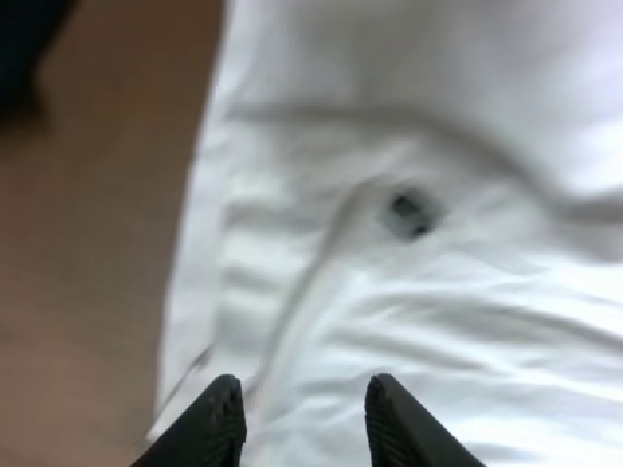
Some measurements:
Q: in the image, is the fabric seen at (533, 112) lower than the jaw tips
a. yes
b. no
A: b
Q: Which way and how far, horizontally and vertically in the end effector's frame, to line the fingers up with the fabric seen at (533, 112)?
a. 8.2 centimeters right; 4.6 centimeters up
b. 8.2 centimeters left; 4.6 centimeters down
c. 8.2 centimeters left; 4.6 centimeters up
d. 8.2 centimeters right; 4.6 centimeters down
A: a
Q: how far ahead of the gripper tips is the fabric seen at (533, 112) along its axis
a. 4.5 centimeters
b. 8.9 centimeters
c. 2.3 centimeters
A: b
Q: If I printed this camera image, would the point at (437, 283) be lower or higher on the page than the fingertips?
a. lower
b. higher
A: b
